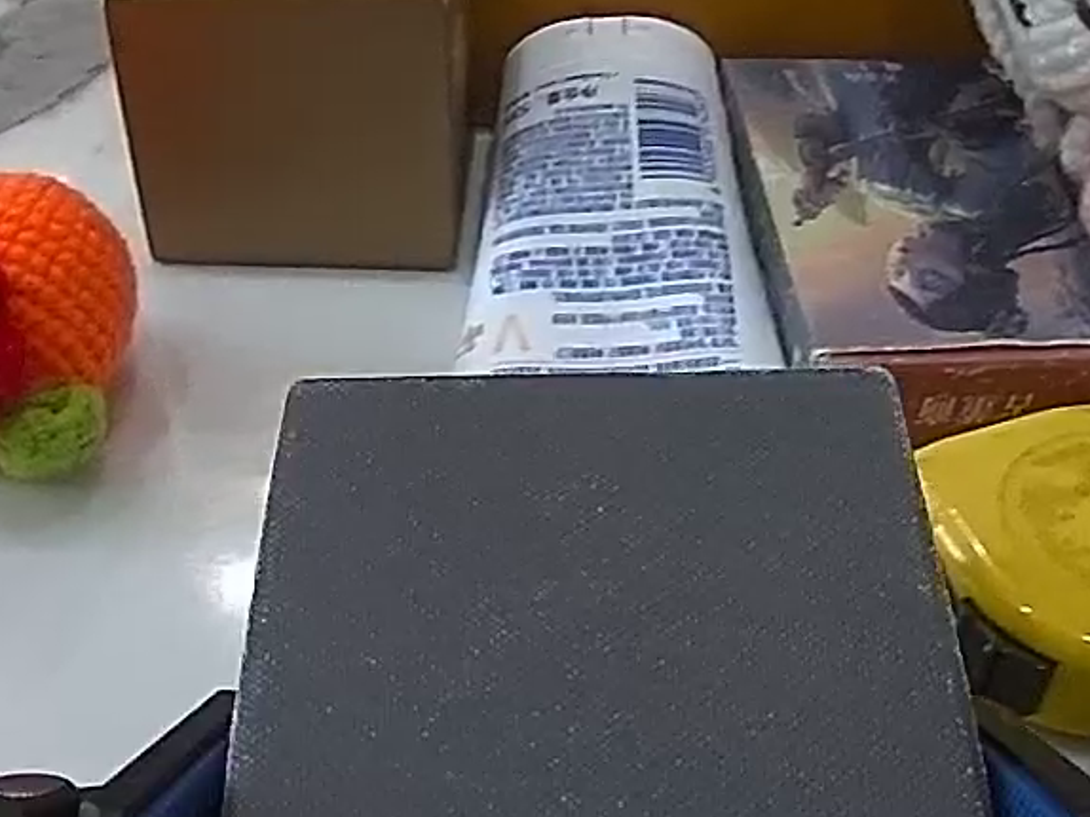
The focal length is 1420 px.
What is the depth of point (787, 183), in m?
0.240
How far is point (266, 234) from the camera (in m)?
0.248
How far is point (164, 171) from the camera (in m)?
0.238
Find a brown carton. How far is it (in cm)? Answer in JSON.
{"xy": [293, 105], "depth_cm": 22.9}
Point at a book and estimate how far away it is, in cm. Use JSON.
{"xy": [910, 219], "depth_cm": 23.5}
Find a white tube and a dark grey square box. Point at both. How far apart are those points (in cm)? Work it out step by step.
White tube: pixel (616, 200), depth ≈ 23.6 cm
Dark grey square box: pixel (606, 656), depth ≈ 12.7 cm
Gap across the image ≈ 5.5 cm
Depth gap = 23.6 − 12.7 = 10.9 cm
Distance = √(gap across the image² + depth gap²) = √(5.5² + 10.9²) = 12.2 cm
